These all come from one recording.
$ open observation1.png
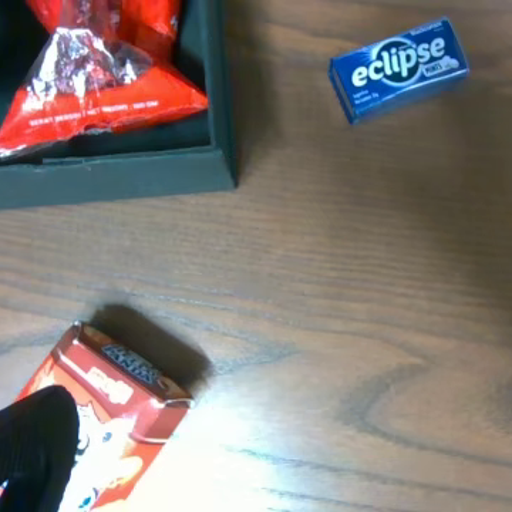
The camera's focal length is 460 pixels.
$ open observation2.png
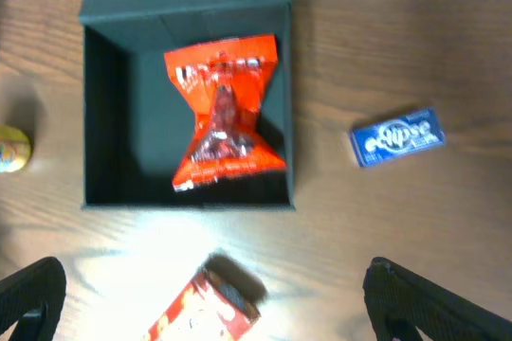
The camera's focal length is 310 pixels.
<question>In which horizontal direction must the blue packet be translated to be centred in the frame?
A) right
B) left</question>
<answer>B)</answer>
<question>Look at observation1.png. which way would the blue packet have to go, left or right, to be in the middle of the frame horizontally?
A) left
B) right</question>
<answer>A)</answer>
